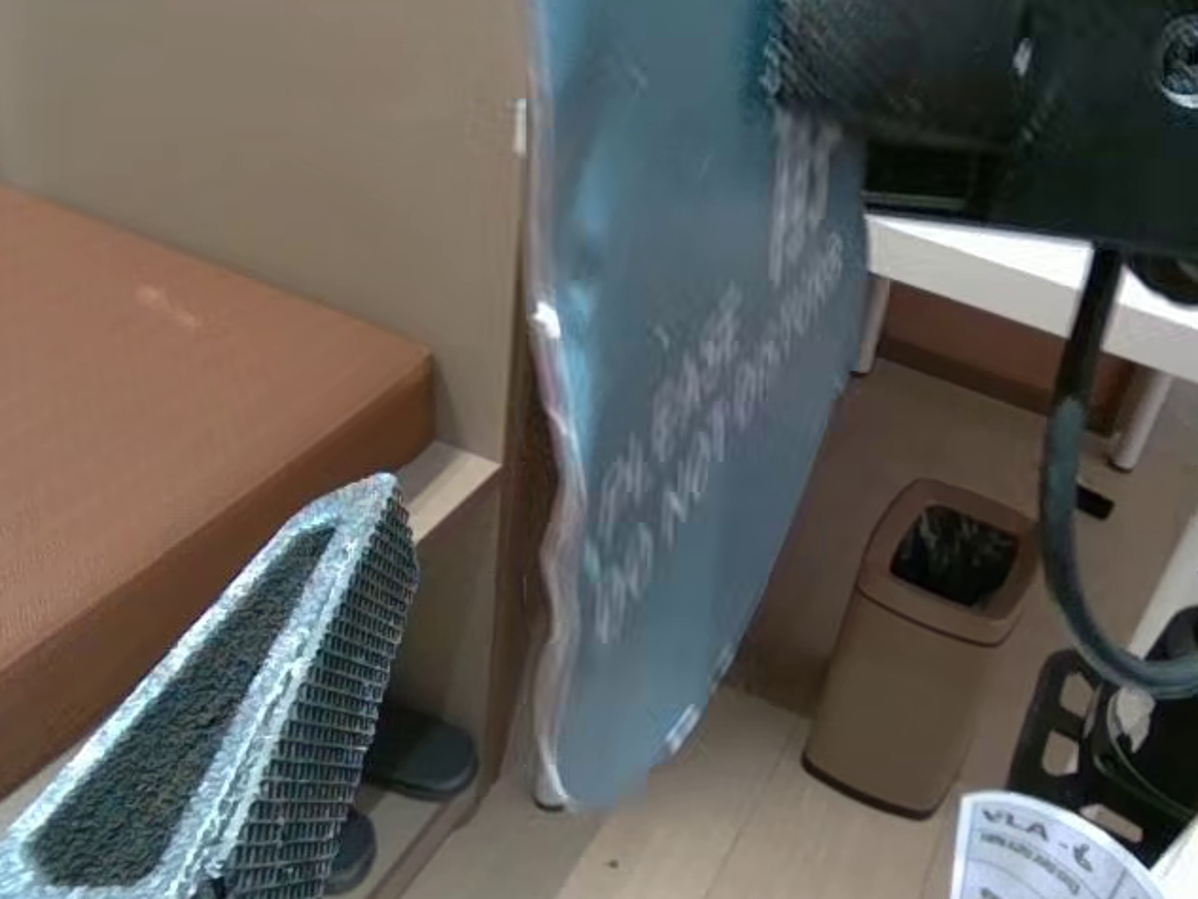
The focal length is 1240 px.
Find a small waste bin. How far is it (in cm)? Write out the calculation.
Pixel: (949, 563)
Opposite edges: (859, 797), (976, 495)
Size in the image = sqrt((976 - 859)^2 + (797 - 495)^2) = 324 px
True size ≈ 34.8 cm
Distance from the camera = focal length * true size / size in the image = 1240 * 34.8 / 324 = 133.2 cm
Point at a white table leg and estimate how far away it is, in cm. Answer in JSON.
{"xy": [1125, 445], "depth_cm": 191.8}
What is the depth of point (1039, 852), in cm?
29.3
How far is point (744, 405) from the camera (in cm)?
11.9
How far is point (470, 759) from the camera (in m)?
1.179
